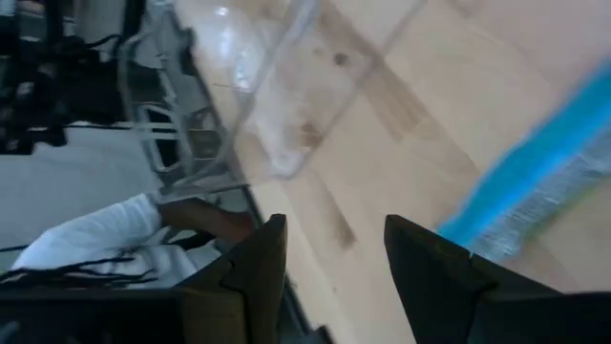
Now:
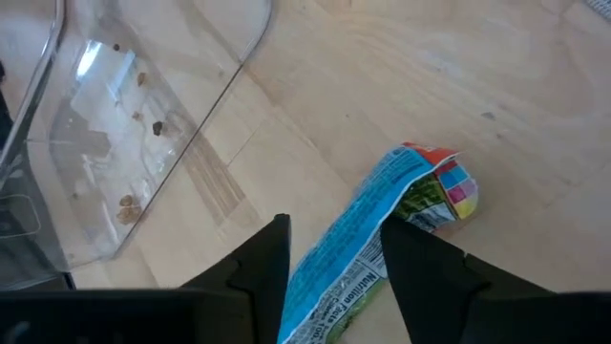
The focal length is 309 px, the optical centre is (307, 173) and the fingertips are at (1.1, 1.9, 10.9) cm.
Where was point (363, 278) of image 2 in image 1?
[581, 174]
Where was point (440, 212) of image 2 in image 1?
out of view
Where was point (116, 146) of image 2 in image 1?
[296, 81]
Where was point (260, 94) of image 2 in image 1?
[449, 9]
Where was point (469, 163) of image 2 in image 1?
out of view
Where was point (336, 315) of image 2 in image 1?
[540, 213]
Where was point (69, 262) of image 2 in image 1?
[249, 180]
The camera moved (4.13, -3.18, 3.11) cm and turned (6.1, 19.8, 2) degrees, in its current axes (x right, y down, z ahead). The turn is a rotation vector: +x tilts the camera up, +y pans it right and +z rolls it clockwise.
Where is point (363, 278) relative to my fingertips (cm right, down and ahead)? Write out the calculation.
In image 1: (581, 174)
Lens distortion: small
Corrected for the turn = (581, 174) rotated by (-6.1, -19.8, -2) degrees = (431, 198)
Parallax in y = 198 - 278 = -80 px
Pixels from centre = 198 - 173 = 25 px
Depth = (focal length × move down - pixels from centre × move ahead) / parallax = (309 × (-3.18) - 25 × 3.11) / (-80) = (-982.62 - 77.75) / (-80) = -1060.37 / (-80) = 13.3 cm
Right of the camera = (x - centre x) × depth / focal length = (363 - 307) × 13.3 / 309 = 2.4 cm
Down from the camera = (y - centre y) × depth / focal length = (278 - 173) × 13.3 / 309 = 4.5 cm
From the fingertips = (right, down, depth) - fingertips = (2.4, 4.5, 13.3) - (1.1, 1.9, 10.9) = (1.3, 2.6, 2.4) cm
Between the fingers? no
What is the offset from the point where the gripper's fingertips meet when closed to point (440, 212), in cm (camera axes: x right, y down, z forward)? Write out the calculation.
In image 1: out of view, so can't triangulate
Depth by eye ≈ 10.9 cm
Right of the camera = (x - centre x) × depth / focal length = (440 - 307) × 10.9 / 309 = 4.7 cm
Down from the camera = (y - centre y) × depth / focal length = (212 - 173) × 10.9 / 309 = 1.4 cm
From the fingertips = (right, down, depth) - fingertips = (4.7, 1.4, 10.9) - (1.1, 1.9, 10.9) = (3.6, -0.5, 0.0) cm
Between the fingers? maybe
